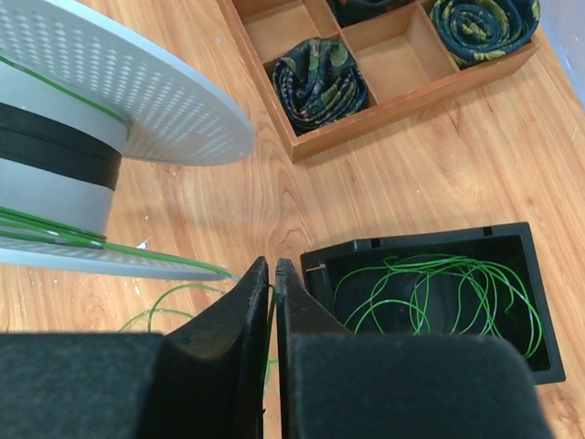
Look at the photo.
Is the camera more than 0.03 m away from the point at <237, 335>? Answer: Yes
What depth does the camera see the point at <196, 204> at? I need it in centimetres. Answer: From the lens, the point at <196, 204> is about 38.7 cm away.
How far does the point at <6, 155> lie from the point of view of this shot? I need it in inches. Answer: Along the camera's viewing axis, the point at <6, 155> is 5.3 in out.
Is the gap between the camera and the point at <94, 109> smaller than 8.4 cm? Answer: No
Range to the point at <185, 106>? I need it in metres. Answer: The depth of the point at <185, 106> is 0.145 m.
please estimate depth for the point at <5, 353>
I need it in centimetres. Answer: Looking through the camera, the point at <5, 353> is about 3.3 cm away.
